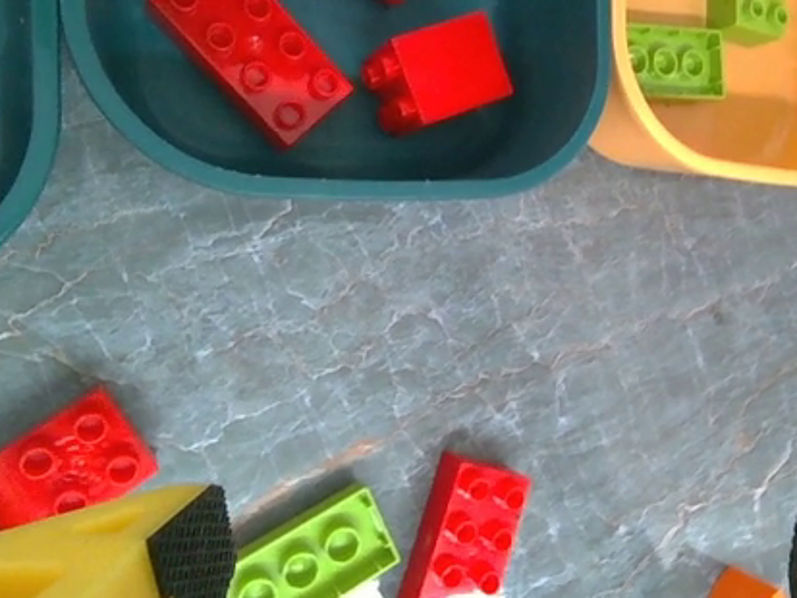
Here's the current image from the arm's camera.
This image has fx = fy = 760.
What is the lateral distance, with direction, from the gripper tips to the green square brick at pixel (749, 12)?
Around 10.7 cm right.

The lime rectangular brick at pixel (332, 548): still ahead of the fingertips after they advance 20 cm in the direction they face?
No

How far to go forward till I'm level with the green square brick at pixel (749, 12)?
About 28.7 cm, forward only.

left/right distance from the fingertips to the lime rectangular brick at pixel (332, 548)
6.4 cm left, approximately.

